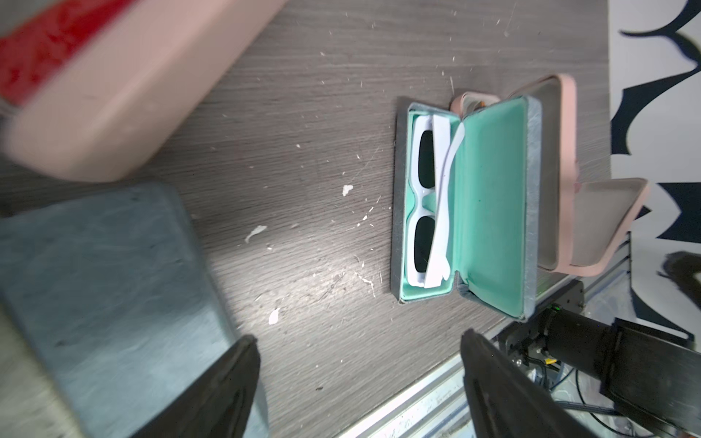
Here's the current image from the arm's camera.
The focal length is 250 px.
need to line up on the teal case at column 495, row 172, how much each way
Answer:
11.7 cm right and 2.3 cm up in the gripper's frame.
How far do I shift left or right to line up with the beige case at column 100, row 117?
Answer:
Roughly 7.7 cm left for the beige case at column 100, row 117.
What is the depth gap between the gripper fingertips and the teal case at column 495, row 172, along the approach direction only?
Answer:
Roughly 13.5 cm ahead of the tips.
